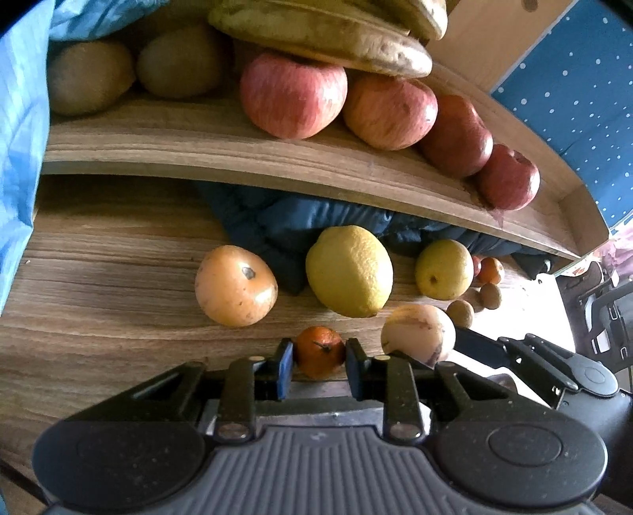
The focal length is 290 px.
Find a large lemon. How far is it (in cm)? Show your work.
Location: (348, 265)
Edge pixels: (312, 246), (389, 295)
Apparent span = sqrt((389 - 312)^2 + (295 - 246)^2) = 91 px
Actual span: about 5.8 cm
Distance from the camera = focal length * actual span / apparent span = 290 * 5.8 / 91 = 18.5 cm
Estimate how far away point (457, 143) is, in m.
0.19
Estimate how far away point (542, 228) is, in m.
0.29
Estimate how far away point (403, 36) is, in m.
0.11
